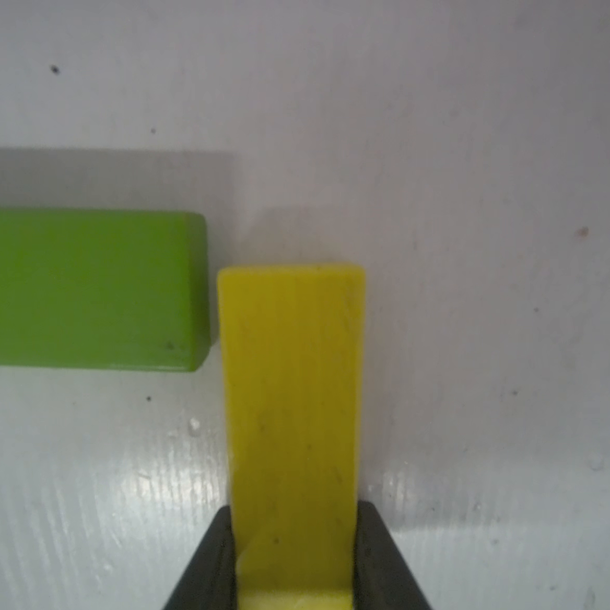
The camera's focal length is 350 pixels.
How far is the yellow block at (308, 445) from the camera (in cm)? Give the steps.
True size ≈ 2.8 cm
Edges: (227, 445), (359, 445)
Apparent size = 359 − 227 = 132 px
Depth = focal length × true size / apparent size = 350 × 2.8 / 132 = 7.4 cm
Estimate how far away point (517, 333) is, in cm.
8.3
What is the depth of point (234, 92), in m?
0.073
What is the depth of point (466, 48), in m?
0.071
